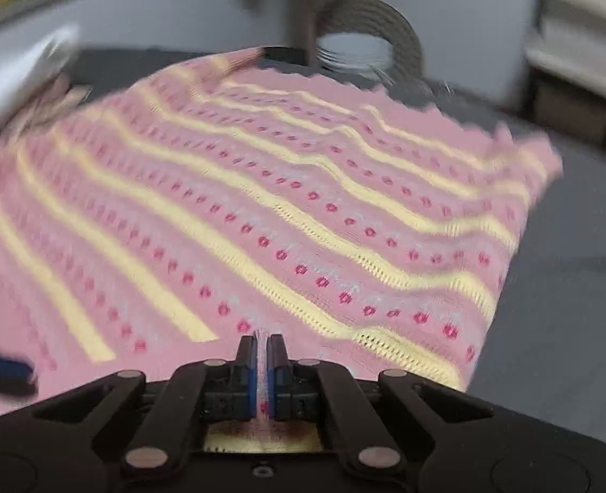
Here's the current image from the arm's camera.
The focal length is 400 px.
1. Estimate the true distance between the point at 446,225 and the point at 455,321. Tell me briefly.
~0.090 meters
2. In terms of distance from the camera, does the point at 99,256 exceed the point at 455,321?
yep
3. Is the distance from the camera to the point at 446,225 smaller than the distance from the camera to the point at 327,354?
nope
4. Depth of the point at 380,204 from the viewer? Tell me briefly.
About 0.286 meters.
